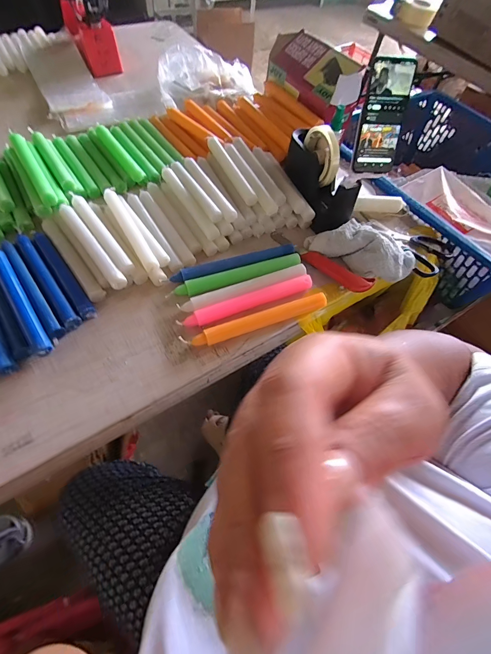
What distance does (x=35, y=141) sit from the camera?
0.595 meters

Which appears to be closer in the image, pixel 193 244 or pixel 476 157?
pixel 193 244

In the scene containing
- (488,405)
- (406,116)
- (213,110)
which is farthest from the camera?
(406,116)

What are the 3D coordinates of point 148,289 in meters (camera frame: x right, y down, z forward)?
(-0.149, -0.057, 0.471)

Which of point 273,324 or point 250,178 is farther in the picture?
point 250,178

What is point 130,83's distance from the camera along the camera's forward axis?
2.682ft

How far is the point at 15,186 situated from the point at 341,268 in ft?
1.935

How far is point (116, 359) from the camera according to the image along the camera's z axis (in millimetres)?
410

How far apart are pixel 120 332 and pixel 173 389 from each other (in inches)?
4.51

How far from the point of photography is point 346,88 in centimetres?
58.3

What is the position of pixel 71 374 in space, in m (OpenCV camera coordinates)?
(-0.225, 0.061, 0.396)

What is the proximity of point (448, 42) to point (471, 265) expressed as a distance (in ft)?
4.245

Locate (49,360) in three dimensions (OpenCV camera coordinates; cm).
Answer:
(-25.7, 4.4, 40.1)

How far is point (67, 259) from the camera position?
0.472 meters

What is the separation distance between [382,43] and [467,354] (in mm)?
1675

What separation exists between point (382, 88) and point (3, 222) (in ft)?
2.166

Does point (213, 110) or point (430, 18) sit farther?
point (430, 18)

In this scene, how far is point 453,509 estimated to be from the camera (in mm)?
188

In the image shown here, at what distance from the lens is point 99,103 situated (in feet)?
2.346

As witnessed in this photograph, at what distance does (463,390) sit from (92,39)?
107.3 cm

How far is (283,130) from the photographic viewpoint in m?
0.646

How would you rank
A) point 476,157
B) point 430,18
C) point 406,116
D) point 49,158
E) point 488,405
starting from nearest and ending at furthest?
point 488,405
point 49,158
point 476,157
point 406,116
point 430,18

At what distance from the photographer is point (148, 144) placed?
25.39 inches
